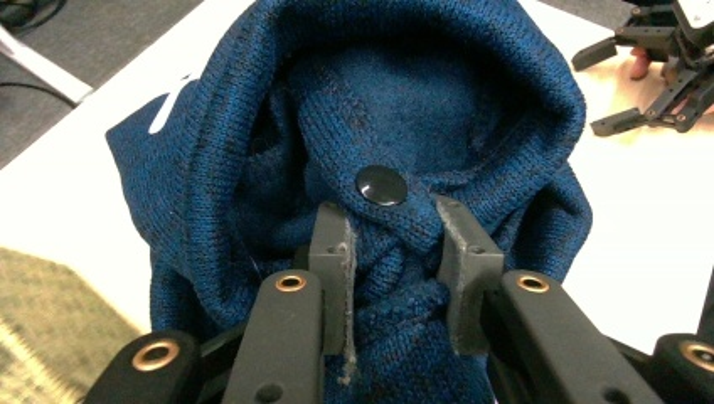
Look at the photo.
What depth would a depth sensor at the camera report for the black snap? Round it. Say it as you would aloud.

nine centimetres

